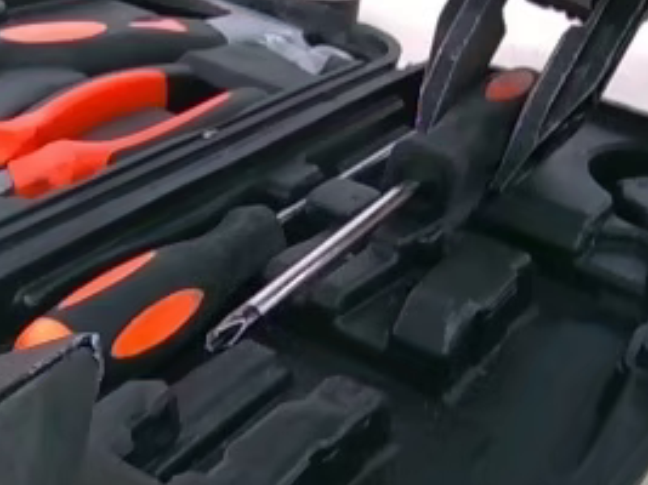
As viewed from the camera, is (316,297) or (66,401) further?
(316,297)

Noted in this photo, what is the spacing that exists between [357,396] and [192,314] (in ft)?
0.15

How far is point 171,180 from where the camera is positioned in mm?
268

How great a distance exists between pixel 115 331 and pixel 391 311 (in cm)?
7.0

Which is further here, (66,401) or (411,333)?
(411,333)

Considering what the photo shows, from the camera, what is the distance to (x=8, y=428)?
7.7cm

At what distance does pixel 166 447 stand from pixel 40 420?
10.7 centimetres

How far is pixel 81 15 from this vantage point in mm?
384

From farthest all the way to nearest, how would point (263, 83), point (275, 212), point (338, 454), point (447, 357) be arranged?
point (263, 83)
point (275, 212)
point (447, 357)
point (338, 454)

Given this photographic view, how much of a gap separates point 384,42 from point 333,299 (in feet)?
0.57

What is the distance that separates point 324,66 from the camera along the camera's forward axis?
1.191 feet

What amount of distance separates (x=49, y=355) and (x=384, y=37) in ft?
1.03

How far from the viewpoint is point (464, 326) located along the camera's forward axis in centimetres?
22.9

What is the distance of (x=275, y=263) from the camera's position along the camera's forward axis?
24.7 centimetres

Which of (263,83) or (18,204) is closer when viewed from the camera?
(18,204)

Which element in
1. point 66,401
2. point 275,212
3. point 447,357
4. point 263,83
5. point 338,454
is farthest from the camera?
point 263,83

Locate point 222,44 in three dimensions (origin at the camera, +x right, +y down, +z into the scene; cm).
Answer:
(-3.9, -7.5, 37.3)

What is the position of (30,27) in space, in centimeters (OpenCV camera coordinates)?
(-10.3, -7.5, 34.7)

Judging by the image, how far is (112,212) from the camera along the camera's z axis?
9.58 inches

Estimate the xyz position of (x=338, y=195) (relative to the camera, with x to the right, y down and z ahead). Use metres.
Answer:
(0.004, -0.013, 0.274)

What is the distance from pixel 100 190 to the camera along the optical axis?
0.822ft

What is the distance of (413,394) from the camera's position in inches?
8.84

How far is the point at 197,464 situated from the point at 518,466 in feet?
0.23
